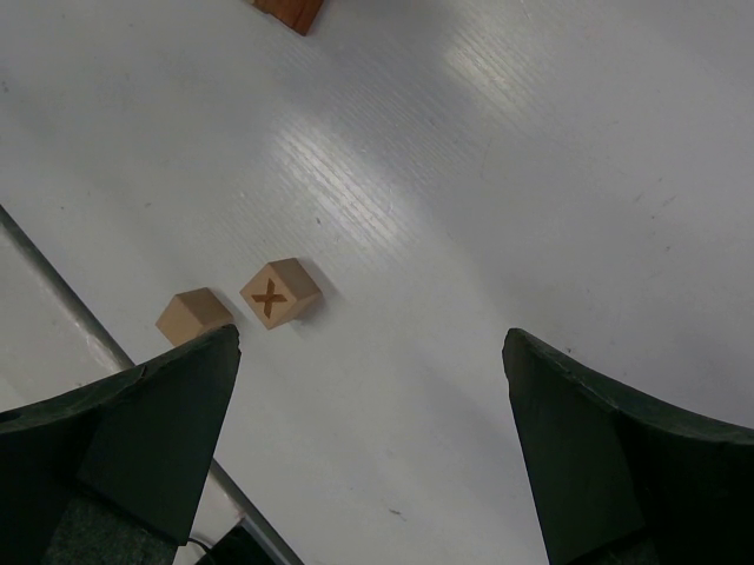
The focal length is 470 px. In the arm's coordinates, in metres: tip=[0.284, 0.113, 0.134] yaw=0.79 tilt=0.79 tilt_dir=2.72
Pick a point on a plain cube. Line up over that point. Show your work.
Plain cube: at (194, 316)
Spot straight below the gripper: (452, 281)
Gap right in the image ≈ -0.161 m
Gap up in the image ≈ -0.028 m
Image right, in the arm's axes = (cos(yaw), sin(yaw)) = (cos(0.79), sin(0.79)) = (0.704, 0.710)
Image up, in the arm's axes = (-sin(yaw), cos(yaw)) = (-0.710, 0.704)
Move = gap right × image right + gap up × image up = -0.161 × (0.704, 0.710) + (-0.028) × (-0.710, 0.704) = (-0.093, -0.134) m
New position = tip + move = (0.284, 0.113) + (-0.093, -0.134) = (0.191, -0.021) m
Length of the move = √((-0.093)² + (-0.134)²) = 0.163 m
Lined up to begin with (within 0.02 m)? 0.163 ≥ 0.02, so no
